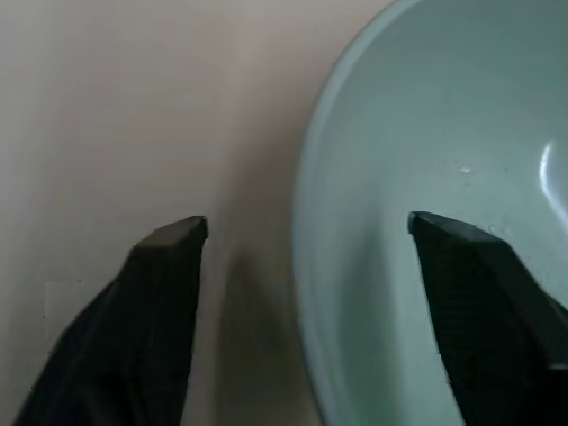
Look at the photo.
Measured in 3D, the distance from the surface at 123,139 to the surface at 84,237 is 1.1 in.
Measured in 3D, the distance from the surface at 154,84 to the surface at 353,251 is 3.0 in.
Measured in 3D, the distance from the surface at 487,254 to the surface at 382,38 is 1.7 in.
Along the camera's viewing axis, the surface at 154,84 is 5.1 in out.
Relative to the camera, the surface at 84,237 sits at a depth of 4.4 in.
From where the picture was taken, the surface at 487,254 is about 2.8 in away.
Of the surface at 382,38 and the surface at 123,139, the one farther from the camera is the surface at 123,139.
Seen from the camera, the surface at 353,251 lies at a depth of 4.1 in.
